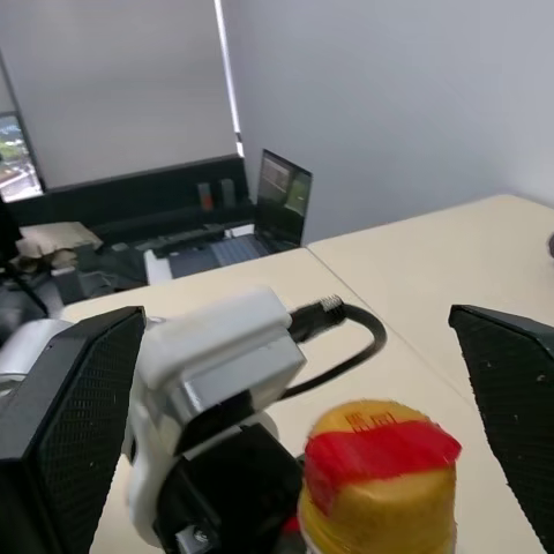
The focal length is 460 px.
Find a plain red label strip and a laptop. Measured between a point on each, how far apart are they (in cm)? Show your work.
Plain red label strip: pixel (390, 450), depth ≈ 9.7 cm
Laptop: pixel (285, 184), depth ≈ 95.2 cm
Gap across the image ≈ 22.9 cm
Depth gap = 95.2 - 9.7 = 85.5 cm
Distance = √(gap across the image² + depth gap²) = √(22.9² + 85.5²) = 88.5 cm
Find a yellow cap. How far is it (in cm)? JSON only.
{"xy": [401, 514], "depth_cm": 8.9}
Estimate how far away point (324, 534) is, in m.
0.10
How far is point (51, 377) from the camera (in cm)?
6.7
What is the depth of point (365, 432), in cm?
10.1
